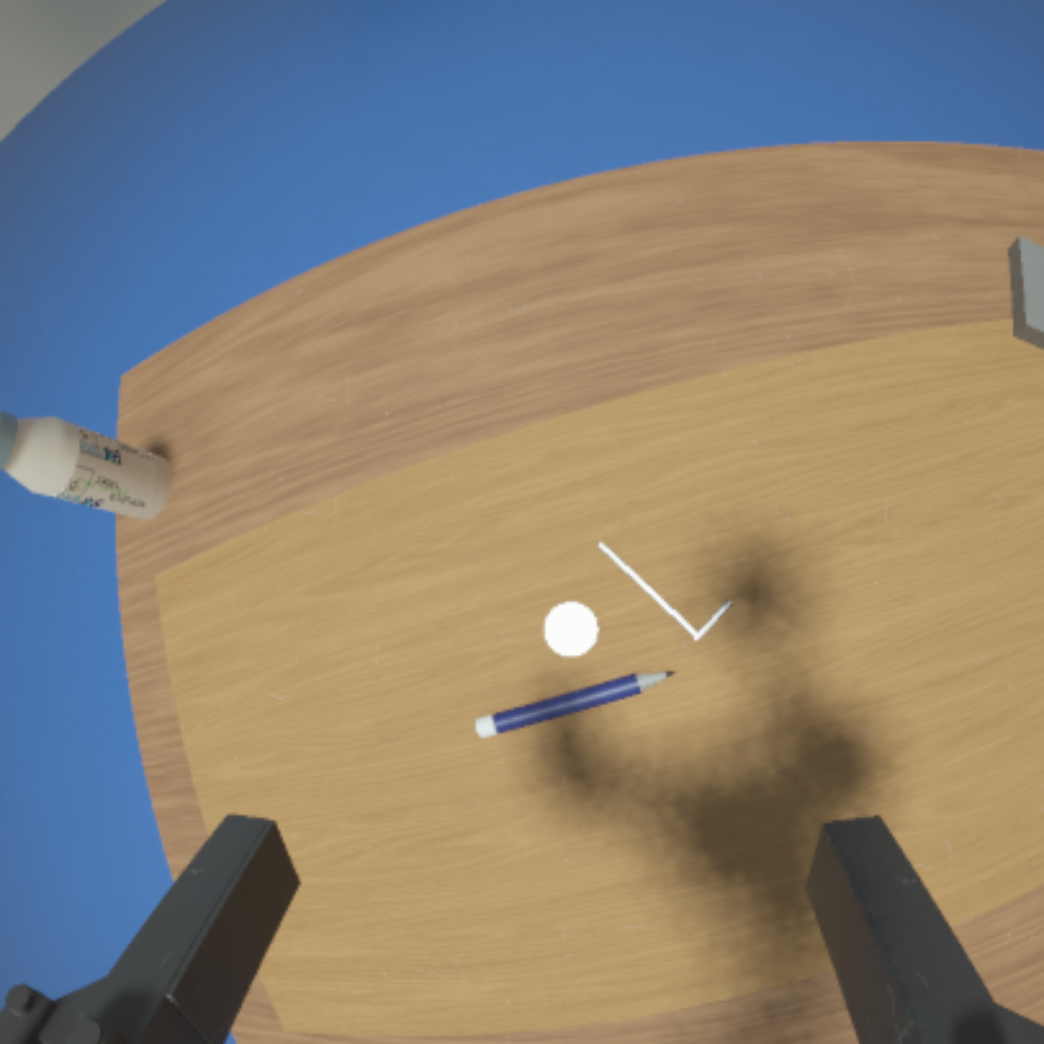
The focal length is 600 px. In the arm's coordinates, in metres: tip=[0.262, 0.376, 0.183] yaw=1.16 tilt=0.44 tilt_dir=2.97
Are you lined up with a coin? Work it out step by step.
Coin: pixel (572, 628)
Going straight down, the gripper lands at: (623, 722)
Offset right in the picture ≈ -0.022 m
Offset up in the picture ≈ 0.044 m
Picture right, in the arm's axes = (cos(yaw), sin(yaw)) = (cos(1.16), sin(1.16)) = (0.399, 0.917)
Picture up, in the arm's axes = (-sin(yaw), cos(yaw)) = (-0.917, 0.399)
Move = offset right × picture right + offset up × picture up = -0.022 × (0.399, 0.917) + 0.044 × (-0.917, 0.399) = (-0.049, -0.003) m
Target = tip + move = (0.262, 0.376) + (-0.049, -0.003) = (0.213, 0.373) m
Distance to move = √((-0.049)² + (-0.003)²) = 0.049 m
Lined up (within 0.02 m)? 0.049 ≥ 0.02, so no
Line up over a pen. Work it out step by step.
Pen: pixel (567, 703)
Going straight down, the gripper lands at: (623, 722)
Offset right in the picture ≈ -0.024 m
Offset up in the picture ≈ 0.010 m
Picture right, in the arm's axes = (cos(yaw), sin(yaw)) = (cos(1.16), sin(1.16)) = (0.399, 0.917)
Picture up, in the arm's axes = (-sin(yaw), cos(yaw)) = (-0.917, 0.399)
Move = offset right × picture right + offset up × picture up = -0.024 × (0.399, 0.917) + 0.010 × (-0.917, 0.399) = (-0.019, -0.018) m
Target = tip + move = (0.262, 0.376) + (-0.019, -0.018) = (0.243, 0.358) m
Distance to move = √((-0.019)² + (-0.018)²) = 0.026 m
Already lined up (within 0.02 m)? 0.026 ≥ 0.02, so no
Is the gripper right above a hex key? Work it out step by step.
Hex key: pixel (662, 600)
Going straight down, the gripper lands at: (623, 722)
Offset right in the picture ≈ 0.020 m
Offset up in the picture ≈ 0.055 m
Picture right, in the arm's axes = (cos(yaw), sin(yaw)) = (cos(1.16), sin(1.16)) = (0.399, 0.917)
Picture up, in the arm's axes = (-sin(yaw), cos(yaw)) = (-0.917, 0.399)
Move = offset right × picture right + offset up × picture up = 0.020 × (0.399, 0.917) + 0.055 × (-0.917, 0.399) = (-0.042, 0.040) m
Target = tip + move = (0.262, 0.376) + (-0.042, 0.040) = (0.220, 0.416) m
Distance to move = √((-0.042)² + 0.040²) = 0.058 m
Lined up (within 0.02 m)? 0.058 ≥ 0.02, so no
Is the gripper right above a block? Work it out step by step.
Block: pixel (1037, 297)
Going straight down, the gripper lands at: (623, 722)
Offset right in the picture ≈ 0.245 m
Offset up in the picture ≈ 0.220 m
Picture right, in the arm's axes = (cos(yaw), sin(yaw)) = (cos(1.16), sin(1.16)) = (0.399, 0.917)
Picture up, in the arm's axes = (-sin(yaw), cos(yaw)) = (-0.917, 0.399)
Move = offset right × picture right + offset up × picture up = 0.245 × (0.399, 0.917) + 0.220 × (-0.917, 0.399) = (-0.104, 0.312) m
Target = tip + move = (0.262, 0.376) + (-0.104, 0.312) = (0.158, 0.688) m
Distance to move = √((-0.104)² + 0.312²) = 0.329 m
Lined up (within 0.02 m)? 0.329 ≥ 0.02, so no
